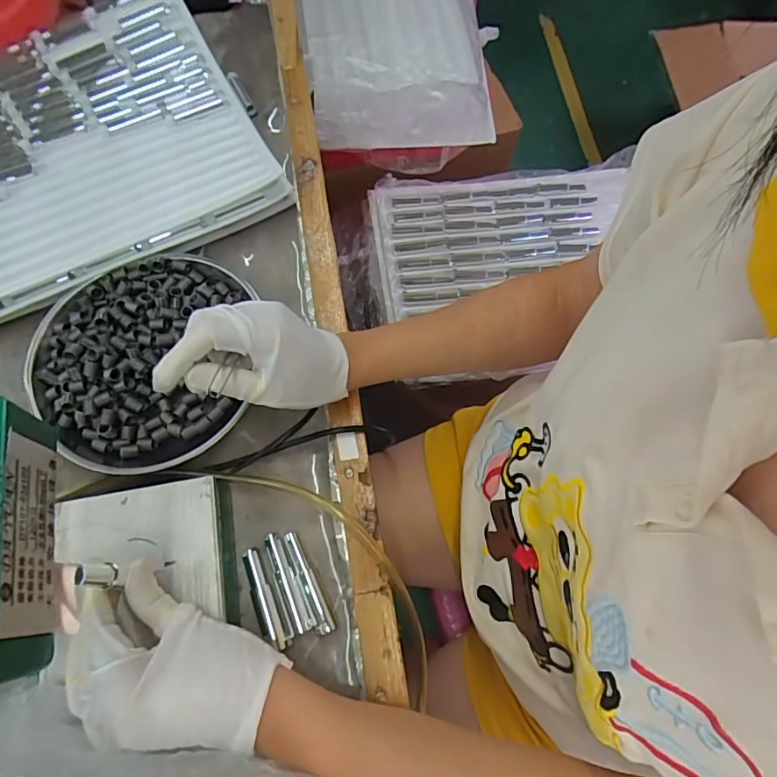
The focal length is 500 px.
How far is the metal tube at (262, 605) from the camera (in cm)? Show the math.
Opposite edges: (247, 549), (278, 650)
True span ≈ 8.2 cm
Apparent span = √((278 - 247)² + (650 - 549)²) = 106 px
Depth = focal length · true span / apparent span = 500 · 8.2 / 106 = 38.7 cm
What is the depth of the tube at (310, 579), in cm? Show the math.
Opposite edges: (289, 532), (329, 633)
True span ≈ 8.6 cm
Apparent span = √((329 - 289)² + (633 - 532)²) = 109 px
Depth = focal length · true span / apparent span = 500 · 8.6 / 109 = 39.4 cm
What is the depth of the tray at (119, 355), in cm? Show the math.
Opposite edges: (31, 407), (247, 407)
True span ≈ 19.3 cm
Apparent span = 247 - 31 = 216 px
Depth = focal length · true span / apparent span = 500 · 19.3 / 216 = 44.7 cm
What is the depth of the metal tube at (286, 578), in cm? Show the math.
Opposite edges: (271, 533), (299, 635)
True span ≈ 8.3 cm
Apparent span = √((299 - 271)² + (635 - 533)²) = 106 px
Depth = focal length · true span / apparent span = 500 · 8.3 / 106 = 39.2 cm
